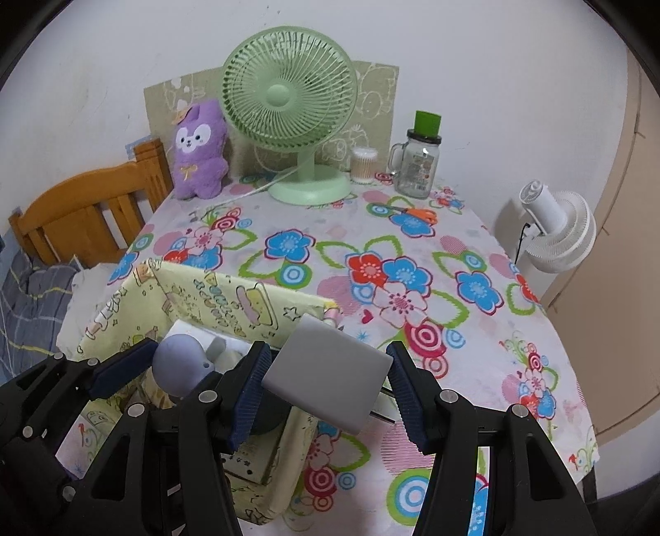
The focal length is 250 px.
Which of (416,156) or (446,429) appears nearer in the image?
(446,429)

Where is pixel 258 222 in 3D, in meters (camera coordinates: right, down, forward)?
(-0.119, -0.103, 0.417)

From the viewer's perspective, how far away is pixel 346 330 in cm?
27.4

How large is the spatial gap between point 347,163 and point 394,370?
573 millimetres

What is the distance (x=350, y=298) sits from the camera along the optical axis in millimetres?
304

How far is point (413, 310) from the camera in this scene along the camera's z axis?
0.29 meters

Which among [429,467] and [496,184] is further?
[496,184]

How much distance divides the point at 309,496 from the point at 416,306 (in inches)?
9.44

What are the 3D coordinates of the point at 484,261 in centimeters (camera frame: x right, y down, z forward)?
(26.1, -3.5, 36.6)

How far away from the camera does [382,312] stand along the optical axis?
292 millimetres

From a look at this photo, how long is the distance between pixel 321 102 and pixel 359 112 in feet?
0.81

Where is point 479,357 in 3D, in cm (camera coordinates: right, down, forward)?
(17.5, 8.6, 24.7)

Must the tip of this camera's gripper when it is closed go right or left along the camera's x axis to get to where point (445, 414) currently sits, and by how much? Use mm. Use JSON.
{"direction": "right", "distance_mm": 37}

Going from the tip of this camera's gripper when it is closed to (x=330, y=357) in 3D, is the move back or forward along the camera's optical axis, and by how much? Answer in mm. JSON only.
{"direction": "back", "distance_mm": 27}

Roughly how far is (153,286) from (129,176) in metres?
0.50

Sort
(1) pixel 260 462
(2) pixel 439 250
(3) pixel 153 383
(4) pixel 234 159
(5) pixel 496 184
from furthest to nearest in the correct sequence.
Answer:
1. (5) pixel 496 184
2. (4) pixel 234 159
3. (2) pixel 439 250
4. (3) pixel 153 383
5. (1) pixel 260 462

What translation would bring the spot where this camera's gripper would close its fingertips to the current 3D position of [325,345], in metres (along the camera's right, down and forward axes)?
(-0.002, -0.010, -0.025)

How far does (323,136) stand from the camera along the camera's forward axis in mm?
353

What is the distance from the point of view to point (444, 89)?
428 mm

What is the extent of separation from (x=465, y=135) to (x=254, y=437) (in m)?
0.74

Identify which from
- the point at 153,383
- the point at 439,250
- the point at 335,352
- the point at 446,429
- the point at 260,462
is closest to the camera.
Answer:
the point at 446,429

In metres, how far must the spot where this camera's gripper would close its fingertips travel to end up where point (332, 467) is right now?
0.13

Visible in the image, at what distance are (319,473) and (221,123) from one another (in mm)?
595

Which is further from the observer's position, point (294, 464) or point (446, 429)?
point (294, 464)

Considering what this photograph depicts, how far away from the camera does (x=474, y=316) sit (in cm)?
28.8

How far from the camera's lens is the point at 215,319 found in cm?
22.3

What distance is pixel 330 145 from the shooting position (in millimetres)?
539
